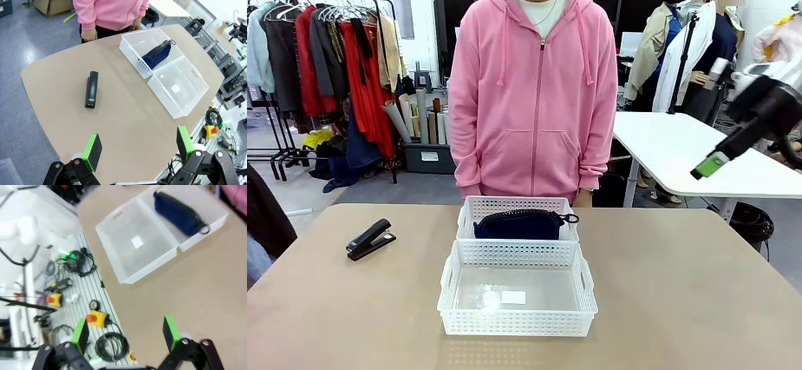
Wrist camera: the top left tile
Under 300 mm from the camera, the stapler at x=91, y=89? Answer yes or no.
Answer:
no
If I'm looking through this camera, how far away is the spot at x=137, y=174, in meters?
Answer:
0.408 m
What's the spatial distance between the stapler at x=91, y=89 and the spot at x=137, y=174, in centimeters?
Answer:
31.6 cm
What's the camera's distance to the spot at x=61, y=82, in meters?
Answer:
0.459 m
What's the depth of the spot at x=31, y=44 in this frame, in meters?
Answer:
1.470 m
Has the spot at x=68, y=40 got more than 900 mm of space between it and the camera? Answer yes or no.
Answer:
yes
